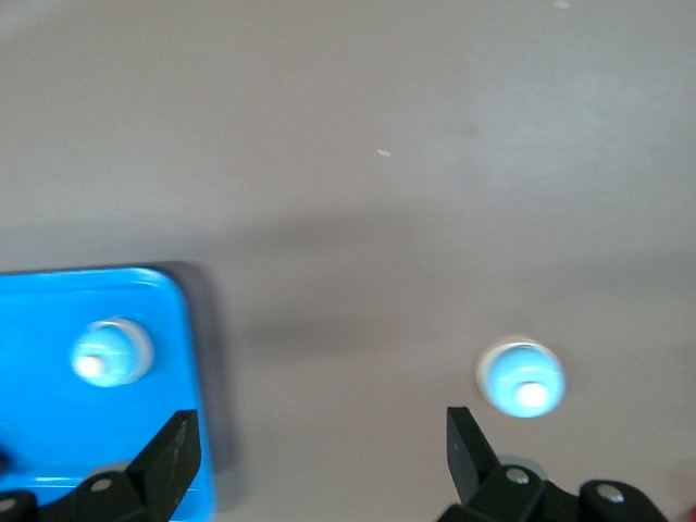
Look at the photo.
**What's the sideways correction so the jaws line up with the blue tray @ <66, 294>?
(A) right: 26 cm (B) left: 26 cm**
(B) left: 26 cm

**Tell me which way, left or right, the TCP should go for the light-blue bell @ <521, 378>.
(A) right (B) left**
(A) right

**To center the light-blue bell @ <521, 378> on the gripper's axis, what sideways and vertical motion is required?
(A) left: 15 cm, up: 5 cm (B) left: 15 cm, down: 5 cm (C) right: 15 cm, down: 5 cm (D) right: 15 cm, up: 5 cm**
(C) right: 15 cm, down: 5 cm

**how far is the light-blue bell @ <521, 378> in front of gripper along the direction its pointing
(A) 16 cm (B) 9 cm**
(A) 16 cm

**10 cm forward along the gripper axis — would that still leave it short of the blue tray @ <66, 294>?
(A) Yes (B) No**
(A) Yes

